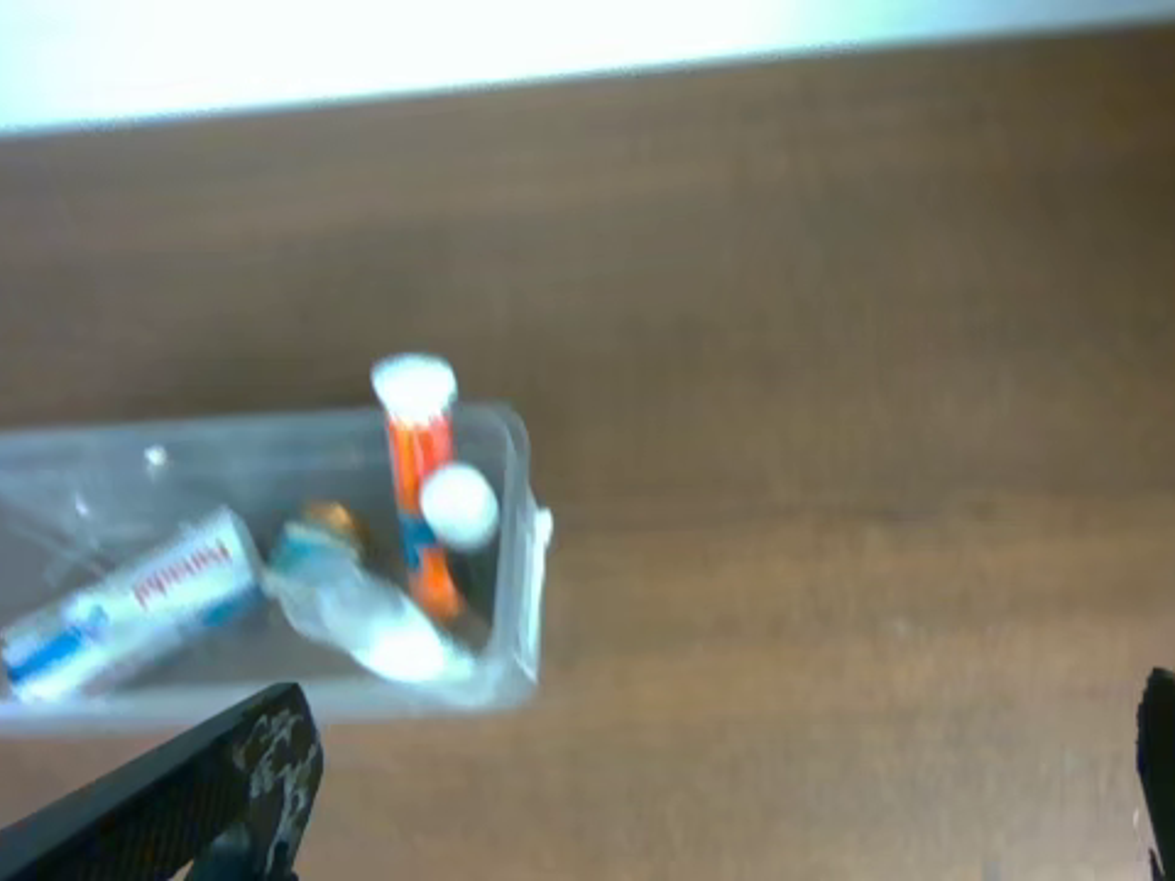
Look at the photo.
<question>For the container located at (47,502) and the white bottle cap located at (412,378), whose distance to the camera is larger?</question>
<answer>container</answer>
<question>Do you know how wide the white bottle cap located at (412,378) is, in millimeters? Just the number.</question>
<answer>35</answer>
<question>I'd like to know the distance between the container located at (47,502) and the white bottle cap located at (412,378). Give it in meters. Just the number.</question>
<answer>0.240</answer>
